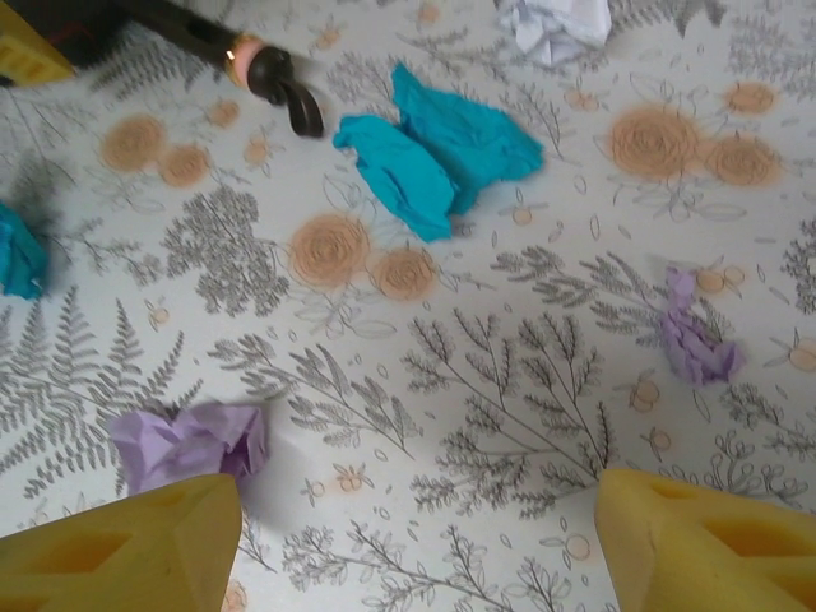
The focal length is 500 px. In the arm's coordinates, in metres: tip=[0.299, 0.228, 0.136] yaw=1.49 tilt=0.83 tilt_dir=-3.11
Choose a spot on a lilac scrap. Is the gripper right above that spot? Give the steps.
Lilac scrap: pixel (213, 439)
Spot straight below the gripper: (453, 501)
Offset right in the picture ≈ -0.096 m
Offset up in the picture ≈ 0.025 m
Picture right, in the arm's axes = (cos(yaw), sin(yaw)) = (cos(1.49), sin(1.49)) = (0.081, 0.997)
Picture up, in the arm's axes = (-sin(yaw), cos(yaw)) = (-0.997, 0.081)
Move = offset right × picture right + offset up × picture up = -0.096 × (0.081, 0.997) + 0.025 × (-0.997, 0.081) = (-0.033, -0.094) m
Target = tip + move = (0.299, 0.228) + (-0.033, -0.094) = (0.266, 0.134) m
Distance to move = √((-0.033)² + (-0.094)²) = 0.100 m
Lined up (within 0.02 m)? 0.100 ≥ 0.02, so no
